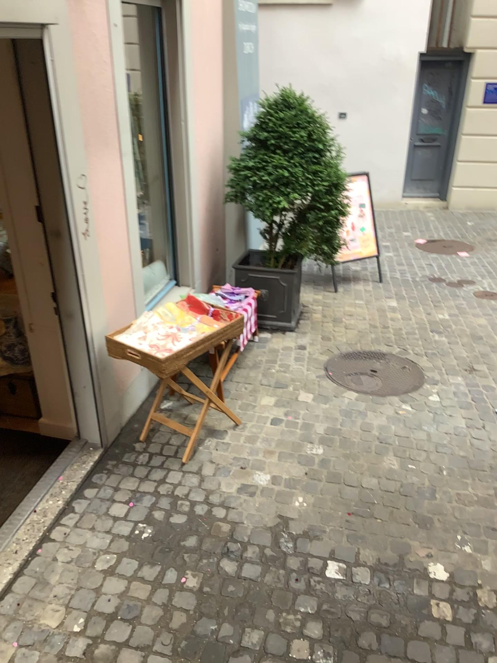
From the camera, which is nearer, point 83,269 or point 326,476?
point 83,269

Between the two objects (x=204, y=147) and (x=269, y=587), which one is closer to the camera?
(x=269, y=587)

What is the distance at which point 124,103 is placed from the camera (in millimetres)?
2832

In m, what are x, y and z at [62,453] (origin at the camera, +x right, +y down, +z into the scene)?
(-1.07, 0.75, 3.21)

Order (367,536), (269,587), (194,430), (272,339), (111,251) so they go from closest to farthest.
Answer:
1. (269,587)
2. (367,536)
3. (111,251)
4. (194,430)
5. (272,339)

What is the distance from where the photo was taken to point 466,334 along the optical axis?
16.0 feet

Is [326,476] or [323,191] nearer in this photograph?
[326,476]

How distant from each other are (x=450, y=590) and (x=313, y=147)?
3.22 metres

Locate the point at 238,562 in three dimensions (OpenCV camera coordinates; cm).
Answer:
(-4, 110, 255)

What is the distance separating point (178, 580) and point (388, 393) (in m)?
2.04

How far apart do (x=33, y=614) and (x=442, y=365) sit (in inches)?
129

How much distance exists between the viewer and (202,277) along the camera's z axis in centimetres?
458

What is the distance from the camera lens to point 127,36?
2781 mm

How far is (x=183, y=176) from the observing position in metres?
4.06

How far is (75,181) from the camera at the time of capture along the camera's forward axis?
8.55ft

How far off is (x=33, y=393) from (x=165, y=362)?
3.94 feet

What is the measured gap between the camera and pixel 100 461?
318 centimetres

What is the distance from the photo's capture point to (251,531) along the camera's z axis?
2.72m

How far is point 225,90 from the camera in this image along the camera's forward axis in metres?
4.62

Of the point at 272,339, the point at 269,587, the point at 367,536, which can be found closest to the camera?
the point at 269,587

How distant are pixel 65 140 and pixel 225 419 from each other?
1.87 meters

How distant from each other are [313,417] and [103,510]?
1.45m

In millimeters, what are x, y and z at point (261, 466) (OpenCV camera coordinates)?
(80, 811, 3162)
